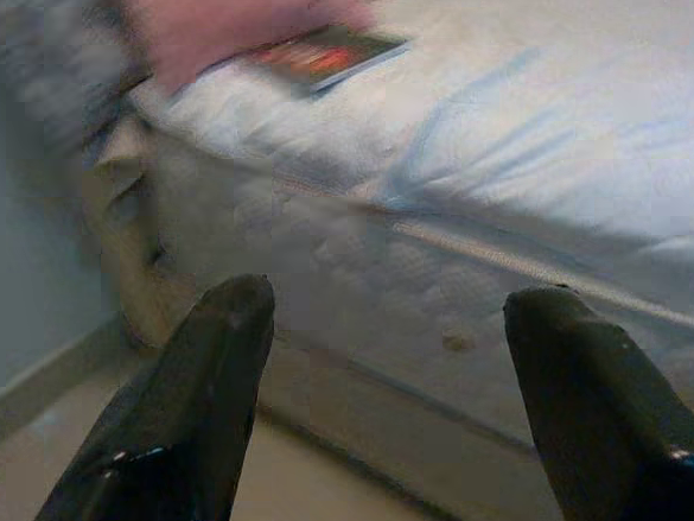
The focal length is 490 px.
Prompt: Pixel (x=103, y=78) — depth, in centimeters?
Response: 61.0 cm.

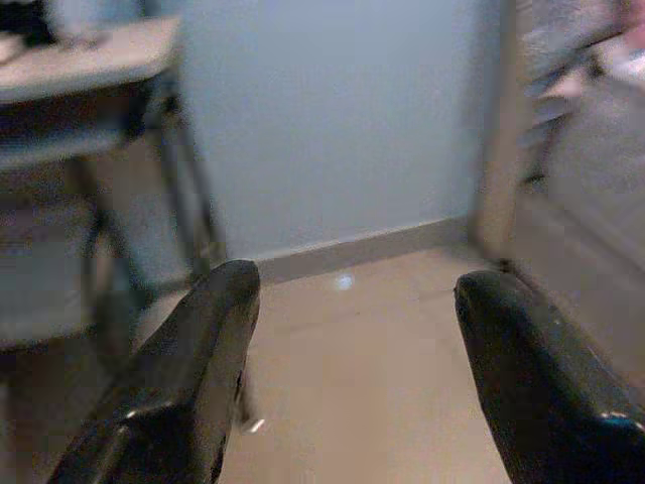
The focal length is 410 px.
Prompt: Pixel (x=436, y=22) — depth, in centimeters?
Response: 83.5 cm.

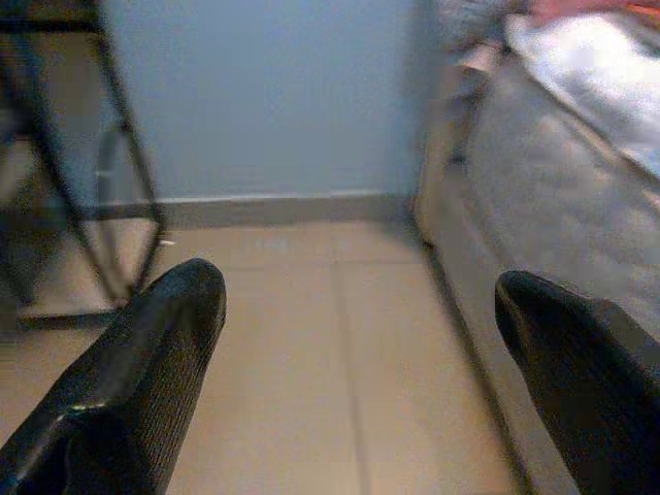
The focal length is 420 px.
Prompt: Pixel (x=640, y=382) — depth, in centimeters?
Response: 6.0 cm.

